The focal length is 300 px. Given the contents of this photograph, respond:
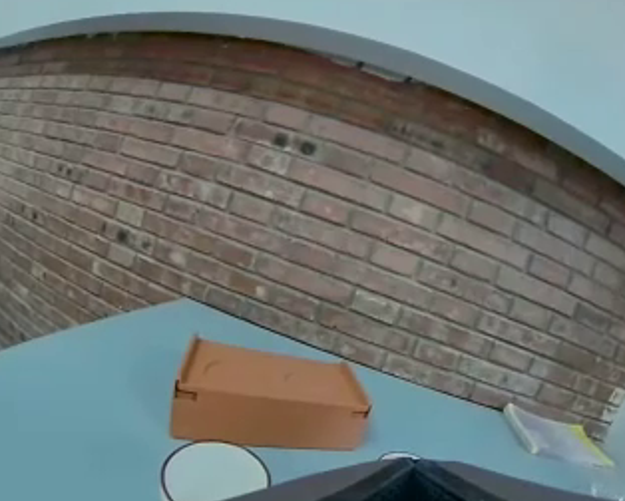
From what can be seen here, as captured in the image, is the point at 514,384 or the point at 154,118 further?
the point at 154,118

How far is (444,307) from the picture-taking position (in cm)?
62.5

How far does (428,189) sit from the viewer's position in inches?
25.41

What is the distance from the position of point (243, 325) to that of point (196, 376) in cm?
39.1

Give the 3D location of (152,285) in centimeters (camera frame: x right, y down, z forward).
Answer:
(-43.9, 7.9, 82.3)

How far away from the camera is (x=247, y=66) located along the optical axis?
2.519ft

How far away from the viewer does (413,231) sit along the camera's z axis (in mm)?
651

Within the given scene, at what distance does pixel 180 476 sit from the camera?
0.170 meters

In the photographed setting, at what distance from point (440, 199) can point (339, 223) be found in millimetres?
234

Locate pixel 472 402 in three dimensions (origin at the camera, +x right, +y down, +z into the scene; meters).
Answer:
(0.378, 0.367, 0.592)

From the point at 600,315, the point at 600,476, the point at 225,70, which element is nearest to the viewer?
the point at 600,476

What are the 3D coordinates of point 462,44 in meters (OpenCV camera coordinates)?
(0.259, -0.421, 0.507)

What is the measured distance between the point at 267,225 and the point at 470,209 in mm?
468

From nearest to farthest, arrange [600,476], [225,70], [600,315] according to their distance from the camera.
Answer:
[600,476], [600,315], [225,70]

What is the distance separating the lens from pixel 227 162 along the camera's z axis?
770mm

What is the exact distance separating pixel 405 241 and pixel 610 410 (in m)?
0.765

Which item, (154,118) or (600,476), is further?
(154,118)

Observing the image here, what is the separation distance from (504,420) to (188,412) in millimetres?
661

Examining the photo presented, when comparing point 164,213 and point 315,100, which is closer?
point 315,100

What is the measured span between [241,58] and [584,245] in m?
0.979

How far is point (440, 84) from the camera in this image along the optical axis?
590mm

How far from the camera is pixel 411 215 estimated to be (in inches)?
25.71

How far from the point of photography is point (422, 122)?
0.653 m
